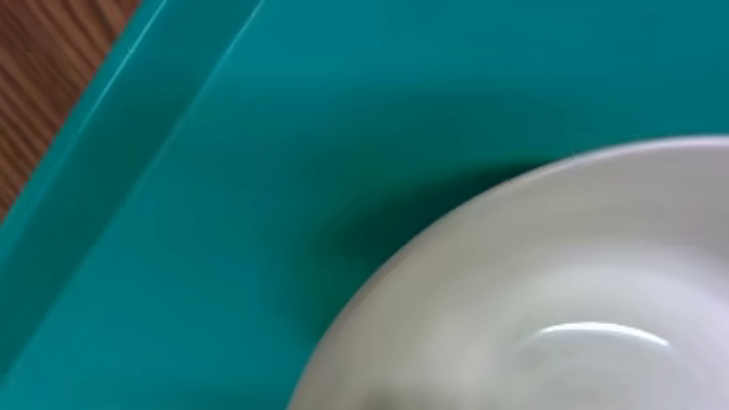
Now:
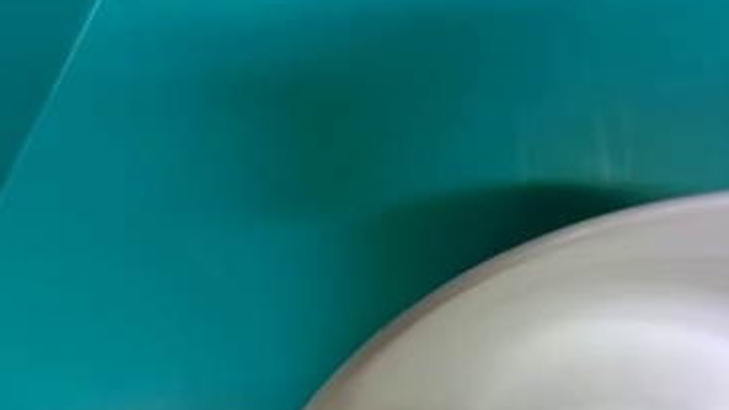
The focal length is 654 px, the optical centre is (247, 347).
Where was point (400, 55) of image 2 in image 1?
[435, 151]
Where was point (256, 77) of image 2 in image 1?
[322, 158]
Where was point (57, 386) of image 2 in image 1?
[135, 388]
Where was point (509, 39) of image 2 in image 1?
[519, 147]
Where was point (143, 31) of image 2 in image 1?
[236, 114]
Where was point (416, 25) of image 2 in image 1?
[449, 130]
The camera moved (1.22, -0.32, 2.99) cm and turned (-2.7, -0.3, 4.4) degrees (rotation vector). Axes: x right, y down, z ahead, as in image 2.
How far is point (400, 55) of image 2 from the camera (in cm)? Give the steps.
Match in image 1: (435, 151)
Lens distortion: small
Corrected for the turn = (435, 151) rotated by (2.7, 0.3, -4.4) degrees = (425, 102)
Shift in y = 102 − 55 = 47 px
Pixels from centre = 102 − 347 = -245 px
Depth = (focal length × move down − pixels from centre × move ahead) / shift = (654 × (-0.32) − (-245) × 2.99) / 47 = (-209.28 − (-732.55)) / 47 = 523.27 / 47 = 11.1 cm
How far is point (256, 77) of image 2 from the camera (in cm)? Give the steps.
Match in image 1: (322, 158)
Lens distortion: small
Corrected for the turn = (322, 158) rotated by (2.7, 0.3, -4.4) degrees = (310, 119)
Shift in x = 310 − 256 = 54 px
Pixels from centre = 310 − 247 = 63 px
Depth = (focal length × move right − pixels from centre × move ahead) / shift = (654 × 1.22 − 63 × 2.99) / 54 = (797.88 − 188.37) / 54 = 609.51 / 54 = 11.3 cm
